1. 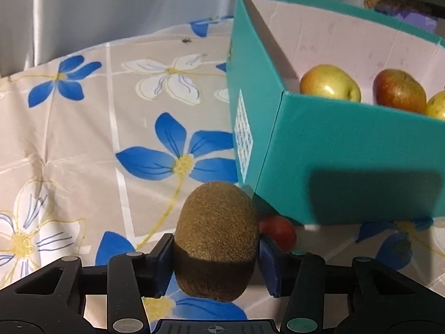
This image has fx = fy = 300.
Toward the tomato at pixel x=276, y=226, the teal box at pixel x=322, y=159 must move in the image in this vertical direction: down.
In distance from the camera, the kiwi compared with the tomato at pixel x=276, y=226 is closer.
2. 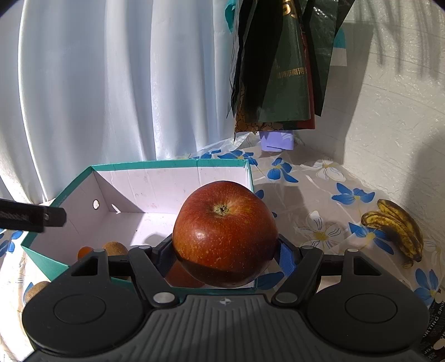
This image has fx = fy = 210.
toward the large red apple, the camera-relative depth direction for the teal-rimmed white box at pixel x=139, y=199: closer
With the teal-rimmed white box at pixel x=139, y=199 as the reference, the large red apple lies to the right in the picture.
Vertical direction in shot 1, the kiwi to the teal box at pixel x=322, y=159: up.
